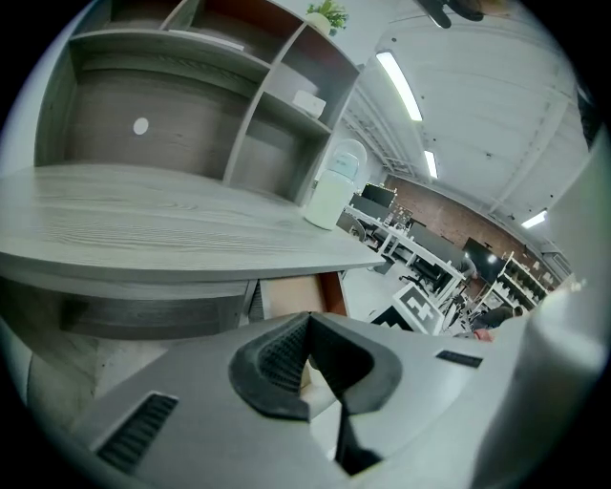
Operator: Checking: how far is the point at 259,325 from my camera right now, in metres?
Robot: 0.085 m
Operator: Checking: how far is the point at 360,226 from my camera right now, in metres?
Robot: 1.630 m
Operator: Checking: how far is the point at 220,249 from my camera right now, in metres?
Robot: 0.119 m
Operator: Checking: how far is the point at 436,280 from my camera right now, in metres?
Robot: 1.906 m
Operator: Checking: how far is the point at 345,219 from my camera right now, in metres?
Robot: 1.677 m
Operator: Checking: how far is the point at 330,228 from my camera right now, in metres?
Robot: 0.342 m
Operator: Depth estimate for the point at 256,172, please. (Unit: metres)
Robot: 0.447 m
